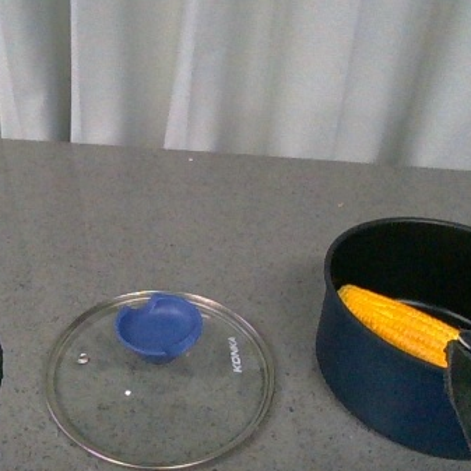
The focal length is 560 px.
distance between the lid @ (x=143, y=410) and the corn @ (x=415, y=333) (cm): 18.8
closer one (the corn @ (x=415, y=333), the pot @ (x=463, y=274)): corn
the lid @ (x=143, y=410) - width (cm): 16.6
